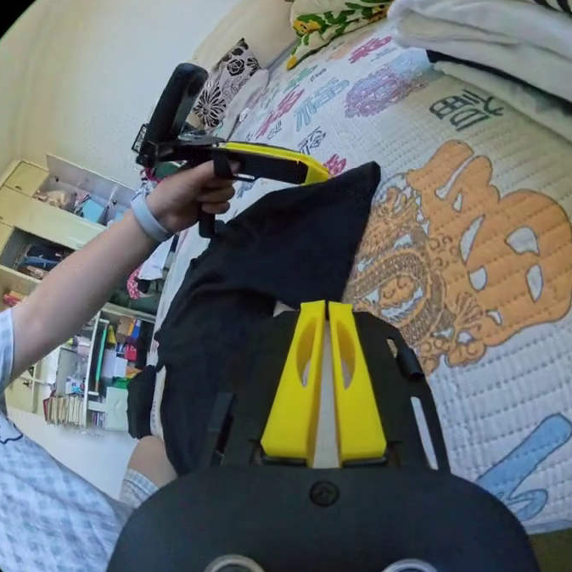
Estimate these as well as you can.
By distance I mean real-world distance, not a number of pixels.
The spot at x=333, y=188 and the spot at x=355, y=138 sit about 10 cm from each other.
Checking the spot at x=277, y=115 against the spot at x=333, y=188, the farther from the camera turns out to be the spot at x=277, y=115.
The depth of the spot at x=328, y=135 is 33 cm.
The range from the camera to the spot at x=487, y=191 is 12 cm.
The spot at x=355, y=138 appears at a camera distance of 27 cm.
